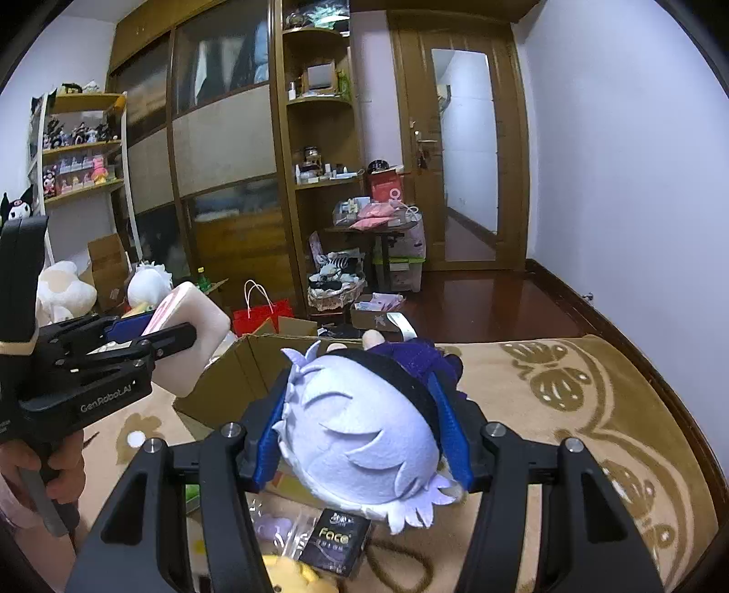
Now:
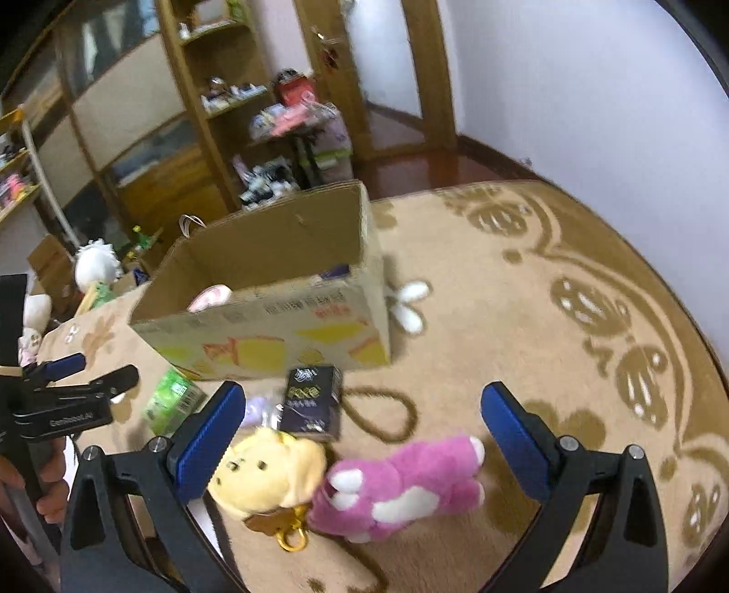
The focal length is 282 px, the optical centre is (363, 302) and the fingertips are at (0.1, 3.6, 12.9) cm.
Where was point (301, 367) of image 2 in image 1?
[338, 510]
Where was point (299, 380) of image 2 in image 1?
[332, 522]
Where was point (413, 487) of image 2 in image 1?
out of view
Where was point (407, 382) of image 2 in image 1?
[431, 548]
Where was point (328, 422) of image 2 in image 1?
[349, 569]
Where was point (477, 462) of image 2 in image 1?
out of view
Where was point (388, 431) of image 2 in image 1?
[402, 585]
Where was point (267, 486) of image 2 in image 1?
out of view
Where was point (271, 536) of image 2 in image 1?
out of view
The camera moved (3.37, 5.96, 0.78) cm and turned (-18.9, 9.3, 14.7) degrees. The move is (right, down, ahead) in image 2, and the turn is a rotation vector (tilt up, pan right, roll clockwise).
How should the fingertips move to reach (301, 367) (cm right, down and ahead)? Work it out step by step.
In image 1: (338, 510)
Lens distortion: too large to triangulate
Depth ≈ 24.0 cm
Right of the camera ≈ -5.5 cm
Down from the camera ≈ 5.7 cm
From the fingertips = (right, down, depth) - fingertips = (-5.5, 5.7, 24.0) - (0.1, 3.6, 12.9) = (-5.6, 2.1, 11.1) cm
Would closing now pinch that exact spot? no
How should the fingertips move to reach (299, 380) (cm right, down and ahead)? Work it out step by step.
In image 1: (332, 522)
Lens distortion: too large to triangulate
Depth ≈ 23.1 cm
Right of the camera ≈ -5.5 cm
Down from the camera ≈ 6.7 cm
From the fingertips = (right, down, depth) - fingertips = (-5.5, 6.7, 23.1) - (0.1, 3.6, 12.9) = (-5.6, 3.1, 10.2) cm
Would closing now pinch that exact spot? no
